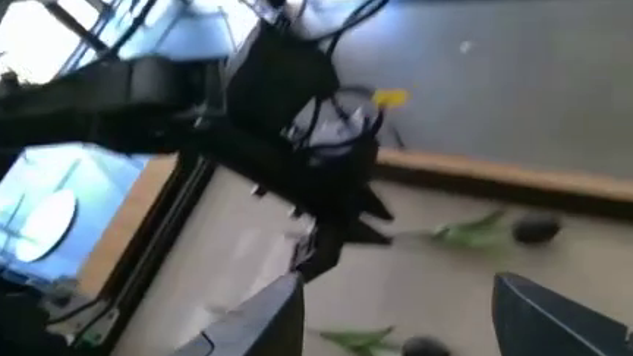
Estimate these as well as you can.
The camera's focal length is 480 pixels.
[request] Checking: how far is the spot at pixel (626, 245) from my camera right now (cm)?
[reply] Around 41.0 centimetres.
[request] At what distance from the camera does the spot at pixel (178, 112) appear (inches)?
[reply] 14.6 inches or so.
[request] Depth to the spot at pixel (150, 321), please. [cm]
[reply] It's about 68.1 centimetres away.
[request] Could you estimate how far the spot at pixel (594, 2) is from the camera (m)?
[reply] 1.673 metres or so.
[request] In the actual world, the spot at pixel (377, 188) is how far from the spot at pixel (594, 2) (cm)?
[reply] It's about 156.4 centimetres.
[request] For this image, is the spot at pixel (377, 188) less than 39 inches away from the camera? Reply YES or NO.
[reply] YES
